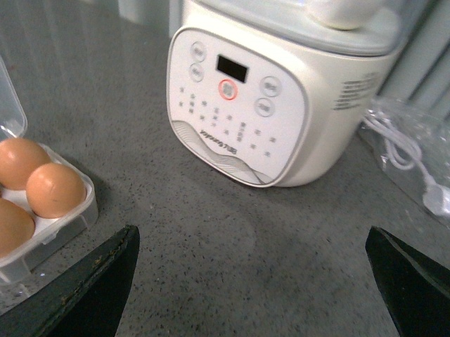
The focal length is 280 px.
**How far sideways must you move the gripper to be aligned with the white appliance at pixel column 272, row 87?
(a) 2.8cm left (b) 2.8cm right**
b

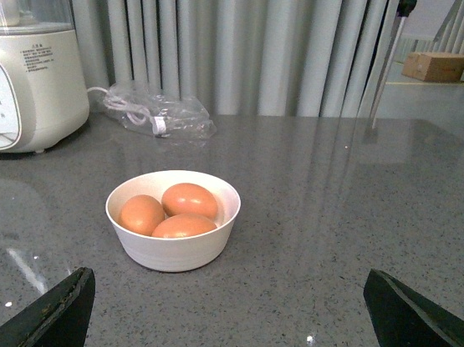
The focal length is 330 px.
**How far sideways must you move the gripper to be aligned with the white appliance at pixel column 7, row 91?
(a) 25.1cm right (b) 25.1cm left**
b

